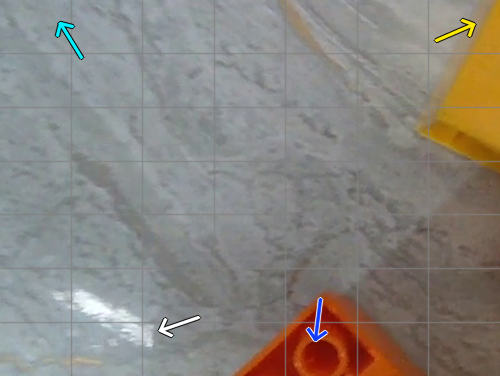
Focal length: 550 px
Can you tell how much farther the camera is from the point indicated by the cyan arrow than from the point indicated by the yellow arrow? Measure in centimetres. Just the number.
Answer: 2.4
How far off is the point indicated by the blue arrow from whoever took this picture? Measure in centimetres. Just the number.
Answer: 10.2
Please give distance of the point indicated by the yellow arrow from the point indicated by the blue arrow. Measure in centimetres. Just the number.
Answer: 6.7
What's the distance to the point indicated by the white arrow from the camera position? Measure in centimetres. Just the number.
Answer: 12.7
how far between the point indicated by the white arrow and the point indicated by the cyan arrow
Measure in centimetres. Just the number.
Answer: 7.4
